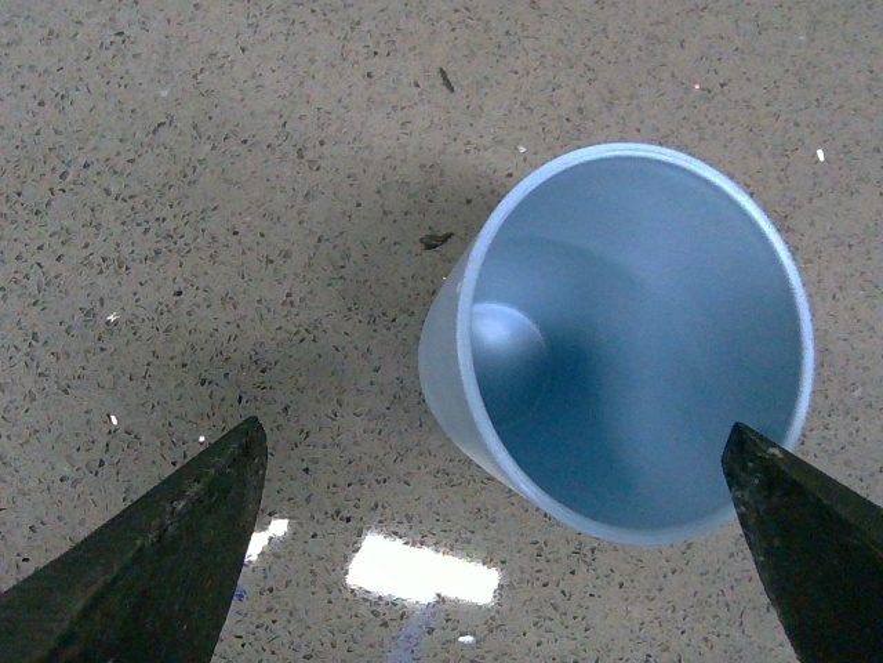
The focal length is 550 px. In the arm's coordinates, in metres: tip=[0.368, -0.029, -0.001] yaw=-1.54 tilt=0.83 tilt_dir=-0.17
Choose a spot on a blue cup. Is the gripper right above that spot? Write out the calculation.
Blue cup: pixel (621, 316)
Where the gripper would land: (497, 439)
Offset right in the picture ≈ 0.057 m
Offset up in the picture ≈ 0.044 m
Picture right, in the arm's axes = (cos(yaw), sin(yaw)) = (cos(-1.54), sin(-1.54)) = (0.031, -1.000)
Picture up, in the arm's axes = (-sin(yaw), cos(yaw)) = (1.000, 0.031)
Move = offset right × picture right + offset up × picture up = 0.057 × (0.031, -1.000) + 0.044 × (1.000, 0.031) = (0.046, -0.056) m
New position = tip + move = (0.368, -0.029) + (0.046, -0.056) = (0.414, -0.085) m
Distance to move = √(0.046² + (-0.056)²) = 0.072 m
Lined up (within 0.02 m)? 0.072 ≥ 0.02, so no
